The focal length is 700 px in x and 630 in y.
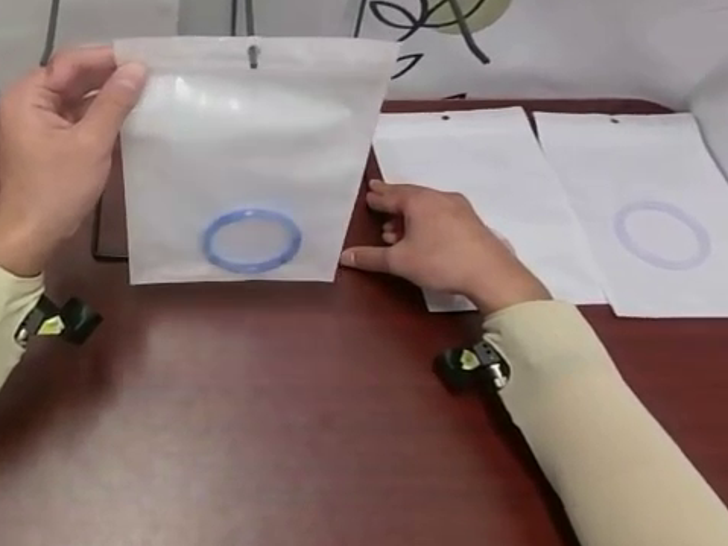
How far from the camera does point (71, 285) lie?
0.56 meters

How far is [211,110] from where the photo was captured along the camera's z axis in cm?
41.4

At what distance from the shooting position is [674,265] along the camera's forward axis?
0.70 m

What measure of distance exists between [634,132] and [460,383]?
356 millimetres

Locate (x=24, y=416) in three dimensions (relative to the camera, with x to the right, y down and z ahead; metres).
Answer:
(-0.252, 0.125, 0.506)

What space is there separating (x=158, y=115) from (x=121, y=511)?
31.1 centimetres

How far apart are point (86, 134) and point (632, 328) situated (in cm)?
48.4

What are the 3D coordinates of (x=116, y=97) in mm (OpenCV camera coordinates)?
(-138, -110, 375)

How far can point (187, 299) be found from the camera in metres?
0.59

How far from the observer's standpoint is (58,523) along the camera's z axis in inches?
18.99

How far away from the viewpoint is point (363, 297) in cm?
63.3

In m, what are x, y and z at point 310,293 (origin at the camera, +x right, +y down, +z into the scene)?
(-0.046, 0.020, 0.626)

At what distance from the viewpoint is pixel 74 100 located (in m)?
0.38

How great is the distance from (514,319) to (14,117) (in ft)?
1.18

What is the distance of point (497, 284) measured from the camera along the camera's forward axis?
0.56 m

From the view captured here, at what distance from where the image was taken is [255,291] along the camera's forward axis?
61.2cm
